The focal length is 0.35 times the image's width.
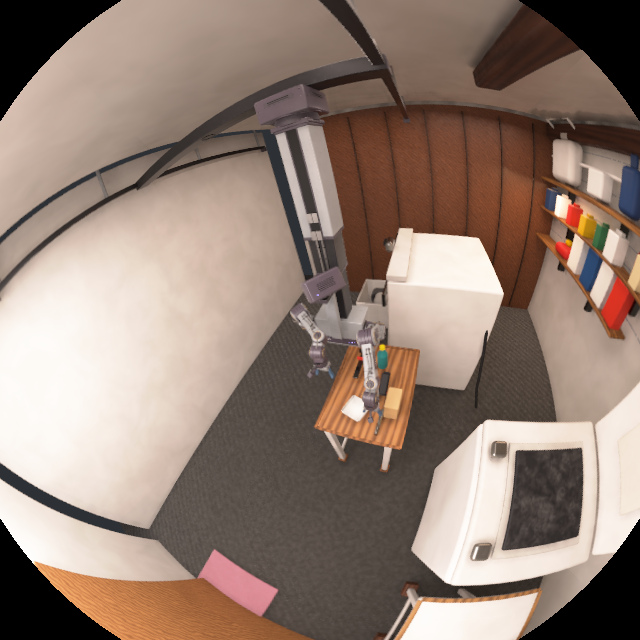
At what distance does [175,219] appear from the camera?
5.371 ft

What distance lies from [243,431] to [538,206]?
14.019 feet

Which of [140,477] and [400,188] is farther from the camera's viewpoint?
[400,188]

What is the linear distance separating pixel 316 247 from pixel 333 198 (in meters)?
0.24

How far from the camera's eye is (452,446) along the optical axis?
1.56 meters

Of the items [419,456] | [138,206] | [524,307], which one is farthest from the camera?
[524,307]

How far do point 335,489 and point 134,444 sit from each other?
1.86 metres

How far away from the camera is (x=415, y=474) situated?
148.4 cm

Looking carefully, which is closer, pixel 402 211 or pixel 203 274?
pixel 203 274

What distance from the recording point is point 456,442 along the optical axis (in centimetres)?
157.5

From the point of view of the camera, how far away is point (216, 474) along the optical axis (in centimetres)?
177.9

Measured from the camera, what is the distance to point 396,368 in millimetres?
1398

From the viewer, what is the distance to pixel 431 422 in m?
1.80

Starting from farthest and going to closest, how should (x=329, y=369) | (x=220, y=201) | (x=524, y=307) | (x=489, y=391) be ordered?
(x=524, y=307) > (x=220, y=201) > (x=489, y=391) > (x=329, y=369)

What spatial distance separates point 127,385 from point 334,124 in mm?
3400

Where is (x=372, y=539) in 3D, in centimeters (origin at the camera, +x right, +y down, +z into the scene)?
(40.9, 170.9, 114.2)

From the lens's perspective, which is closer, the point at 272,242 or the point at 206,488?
the point at 206,488

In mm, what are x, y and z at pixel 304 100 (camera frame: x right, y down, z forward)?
(-54, -769, 529)

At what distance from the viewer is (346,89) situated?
1134mm

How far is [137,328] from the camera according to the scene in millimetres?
1459

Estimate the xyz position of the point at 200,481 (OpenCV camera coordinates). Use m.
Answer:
(-1.250, 1.689, 1.718)

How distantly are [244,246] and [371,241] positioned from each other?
1.66 m

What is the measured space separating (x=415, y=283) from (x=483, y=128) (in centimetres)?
207.4
